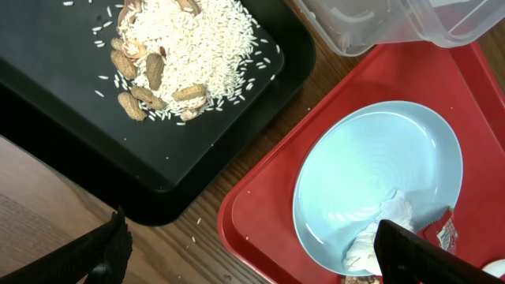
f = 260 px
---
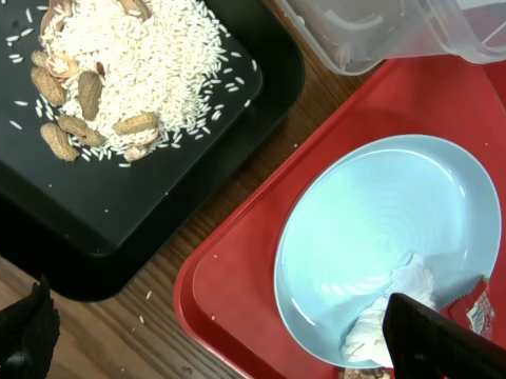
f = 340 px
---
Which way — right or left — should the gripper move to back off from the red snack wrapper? left
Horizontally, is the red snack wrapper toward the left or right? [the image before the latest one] right
